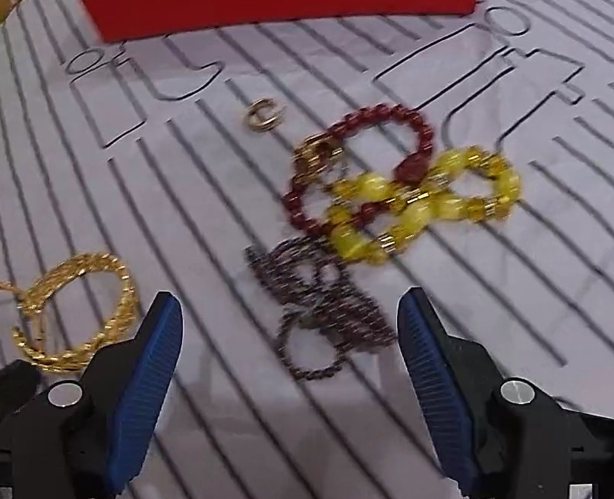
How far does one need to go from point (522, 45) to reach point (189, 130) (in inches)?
7.10

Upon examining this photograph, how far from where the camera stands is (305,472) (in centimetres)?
14.6

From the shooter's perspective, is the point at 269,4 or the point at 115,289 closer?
the point at 115,289

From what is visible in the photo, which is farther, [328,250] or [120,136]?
[120,136]

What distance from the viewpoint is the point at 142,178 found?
21.4 cm

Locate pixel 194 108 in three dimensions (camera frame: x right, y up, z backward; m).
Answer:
(-0.058, 0.071, -0.229)

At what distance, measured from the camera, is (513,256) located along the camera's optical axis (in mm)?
167

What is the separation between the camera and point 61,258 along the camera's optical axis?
0.201 m

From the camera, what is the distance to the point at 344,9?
23.7cm

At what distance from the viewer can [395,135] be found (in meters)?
0.201

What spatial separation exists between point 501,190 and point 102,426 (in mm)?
162

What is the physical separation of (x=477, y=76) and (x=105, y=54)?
229 millimetres

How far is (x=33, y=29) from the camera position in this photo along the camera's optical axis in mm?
306

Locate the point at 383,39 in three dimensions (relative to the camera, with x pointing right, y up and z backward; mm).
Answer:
(42, 111, -230)

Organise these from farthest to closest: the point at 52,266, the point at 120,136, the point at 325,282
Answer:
the point at 120,136 → the point at 52,266 → the point at 325,282

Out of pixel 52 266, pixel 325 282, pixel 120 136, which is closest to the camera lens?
pixel 325 282

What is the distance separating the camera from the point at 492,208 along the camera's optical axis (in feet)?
0.570

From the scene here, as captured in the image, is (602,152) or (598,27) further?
(598,27)

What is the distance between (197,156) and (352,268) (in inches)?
3.66

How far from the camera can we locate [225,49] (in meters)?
0.246

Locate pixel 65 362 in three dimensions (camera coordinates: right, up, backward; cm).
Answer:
(-9.8, -4.9, -17.2)

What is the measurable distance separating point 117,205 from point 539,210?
7.36 inches
